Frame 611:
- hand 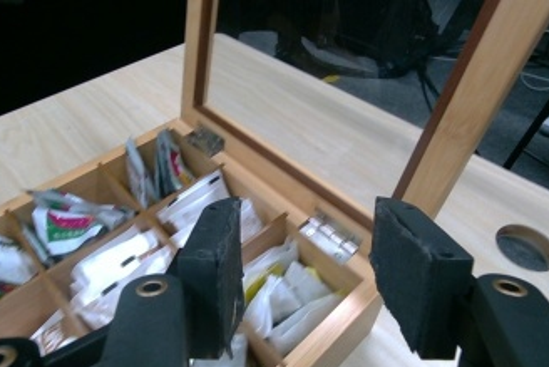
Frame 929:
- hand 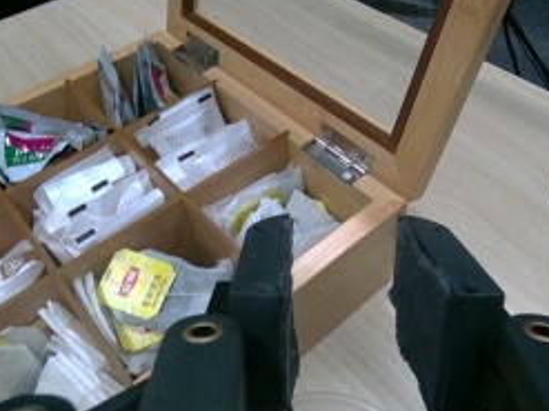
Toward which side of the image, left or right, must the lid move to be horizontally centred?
left

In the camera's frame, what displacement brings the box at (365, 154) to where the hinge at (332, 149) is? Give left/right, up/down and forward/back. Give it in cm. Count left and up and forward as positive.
[1.7, 0.4, 1.1]

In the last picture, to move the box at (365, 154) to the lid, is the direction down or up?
up

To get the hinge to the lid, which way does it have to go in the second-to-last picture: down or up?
up

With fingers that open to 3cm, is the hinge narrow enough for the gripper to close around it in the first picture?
Yes.

